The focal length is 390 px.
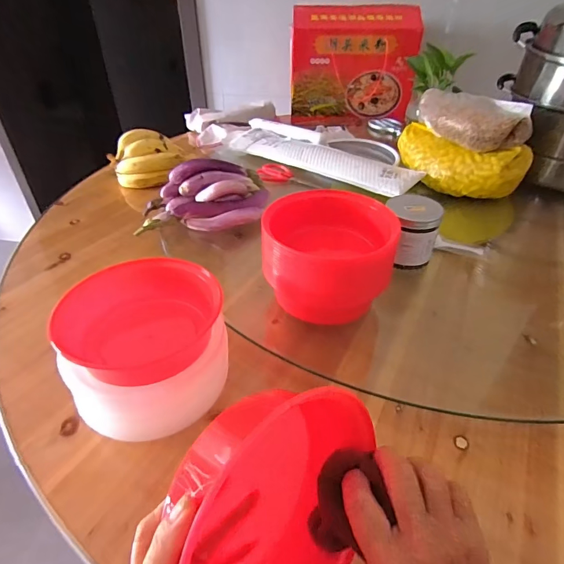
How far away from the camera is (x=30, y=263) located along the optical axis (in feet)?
2.23

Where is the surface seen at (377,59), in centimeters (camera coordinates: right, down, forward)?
(28.6, -66.4, 115.9)

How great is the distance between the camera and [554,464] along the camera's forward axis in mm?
397

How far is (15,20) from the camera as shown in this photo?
6.074 feet

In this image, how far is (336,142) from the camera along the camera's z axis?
102.3 centimetres

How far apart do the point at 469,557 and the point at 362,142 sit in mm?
936

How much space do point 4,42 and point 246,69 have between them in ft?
3.83

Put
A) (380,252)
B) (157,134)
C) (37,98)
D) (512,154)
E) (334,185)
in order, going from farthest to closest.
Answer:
1. (37,98)
2. (157,134)
3. (334,185)
4. (512,154)
5. (380,252)

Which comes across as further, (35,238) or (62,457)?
(35,238)

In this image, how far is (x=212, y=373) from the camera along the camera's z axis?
430 mm

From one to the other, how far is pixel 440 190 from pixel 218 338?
0.58 metres

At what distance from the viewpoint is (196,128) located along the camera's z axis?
4.025 ft

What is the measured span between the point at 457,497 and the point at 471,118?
67.5 cm

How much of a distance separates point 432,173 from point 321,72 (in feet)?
1.98

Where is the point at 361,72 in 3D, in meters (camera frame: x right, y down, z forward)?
(0.242, -0.638, 1.181)

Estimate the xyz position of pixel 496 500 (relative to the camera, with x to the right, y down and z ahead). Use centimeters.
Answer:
(20.4, 20.8, 37.0)

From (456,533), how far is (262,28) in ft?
5.71

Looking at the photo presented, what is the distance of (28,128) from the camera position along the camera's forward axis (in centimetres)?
193.9

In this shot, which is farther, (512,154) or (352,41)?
(352,41)

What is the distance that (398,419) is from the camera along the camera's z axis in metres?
0.44

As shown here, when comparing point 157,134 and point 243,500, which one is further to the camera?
point 157,134

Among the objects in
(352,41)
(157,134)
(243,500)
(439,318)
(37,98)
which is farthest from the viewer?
(37,98)

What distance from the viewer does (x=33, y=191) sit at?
79.99 inches
